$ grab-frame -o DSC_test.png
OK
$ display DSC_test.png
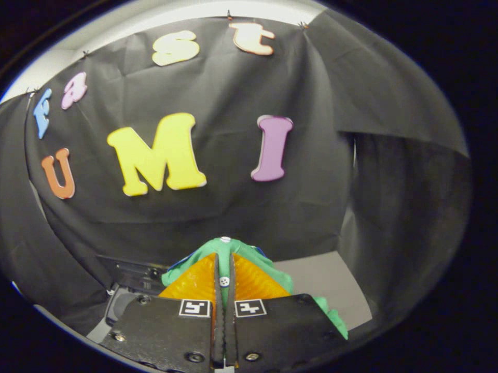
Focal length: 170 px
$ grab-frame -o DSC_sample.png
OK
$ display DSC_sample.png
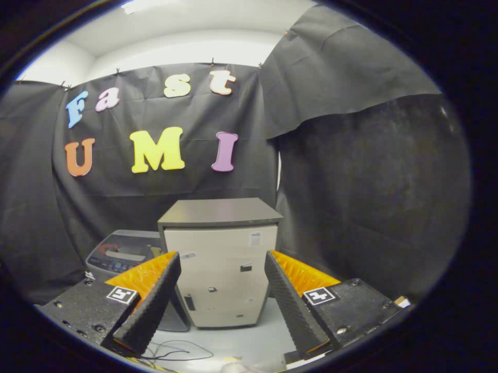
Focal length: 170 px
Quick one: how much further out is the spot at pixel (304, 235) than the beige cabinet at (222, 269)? Close to 14.6 inches.
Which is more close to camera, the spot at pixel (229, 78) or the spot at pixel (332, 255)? The spot at pixel (332, 255), by the look of it.
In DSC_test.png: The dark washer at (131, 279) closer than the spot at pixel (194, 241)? Yes
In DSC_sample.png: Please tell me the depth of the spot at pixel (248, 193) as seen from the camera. Estimated at 43.7 inches.
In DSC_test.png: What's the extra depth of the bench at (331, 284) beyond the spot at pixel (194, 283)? 12.7 inches, approximately.
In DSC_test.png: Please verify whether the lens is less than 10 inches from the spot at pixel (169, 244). No
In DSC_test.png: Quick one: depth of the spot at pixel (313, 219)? That's 28.3 inches.
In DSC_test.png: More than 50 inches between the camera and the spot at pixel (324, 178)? No
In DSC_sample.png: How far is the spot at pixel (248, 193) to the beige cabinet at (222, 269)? 26.8 inches or so.
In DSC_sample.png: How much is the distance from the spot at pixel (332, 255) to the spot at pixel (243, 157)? 33.5 inches
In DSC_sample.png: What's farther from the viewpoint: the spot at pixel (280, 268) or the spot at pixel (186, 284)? That would be the spot at pixel (186, 284).
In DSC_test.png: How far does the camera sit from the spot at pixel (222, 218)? It's roughly 26.9 inches from the lens.
